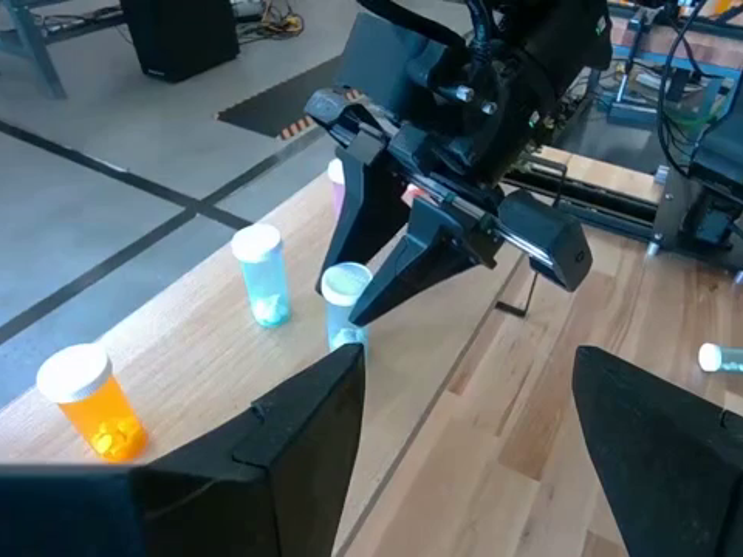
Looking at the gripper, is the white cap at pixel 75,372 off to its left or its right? left
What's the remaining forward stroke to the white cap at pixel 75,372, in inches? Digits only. 3.5
